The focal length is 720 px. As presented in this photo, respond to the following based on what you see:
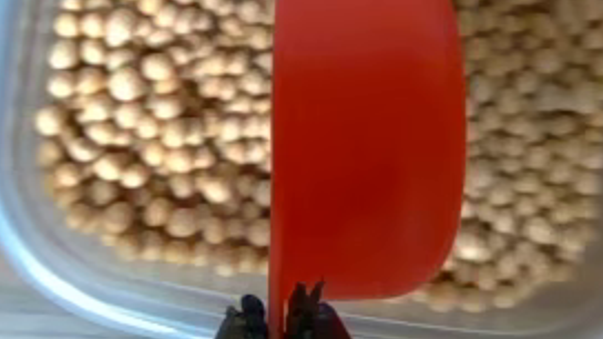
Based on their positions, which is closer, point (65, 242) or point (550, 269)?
point (65, 242)

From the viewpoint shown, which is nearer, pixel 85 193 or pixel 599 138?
pixel 85 193

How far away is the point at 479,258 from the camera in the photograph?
0.181 m

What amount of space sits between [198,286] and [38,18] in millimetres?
69

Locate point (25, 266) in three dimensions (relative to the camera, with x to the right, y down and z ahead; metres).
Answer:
(-0.057, 0.020, 0.147)

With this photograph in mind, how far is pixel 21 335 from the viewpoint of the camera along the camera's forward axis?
22.2 centimetres

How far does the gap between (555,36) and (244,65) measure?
0.255 feet

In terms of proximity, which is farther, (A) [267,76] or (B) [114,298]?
(A) [267,76]

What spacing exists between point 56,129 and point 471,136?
0.326 feet

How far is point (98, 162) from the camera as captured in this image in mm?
163

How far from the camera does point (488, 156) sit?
7.20 inches

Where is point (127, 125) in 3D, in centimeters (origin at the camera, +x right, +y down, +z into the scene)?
(-4.1, -1.0, 16.6)

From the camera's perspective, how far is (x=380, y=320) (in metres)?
0.173

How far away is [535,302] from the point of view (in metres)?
0.179

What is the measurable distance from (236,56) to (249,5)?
13 mm

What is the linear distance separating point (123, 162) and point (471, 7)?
3.67 inches

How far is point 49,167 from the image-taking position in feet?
0.512

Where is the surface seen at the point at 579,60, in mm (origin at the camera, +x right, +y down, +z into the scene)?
(69, -27, 182)

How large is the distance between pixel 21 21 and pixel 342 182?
83 millimetres

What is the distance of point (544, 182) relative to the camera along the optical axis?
18.5cm

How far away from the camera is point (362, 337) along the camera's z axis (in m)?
0.170
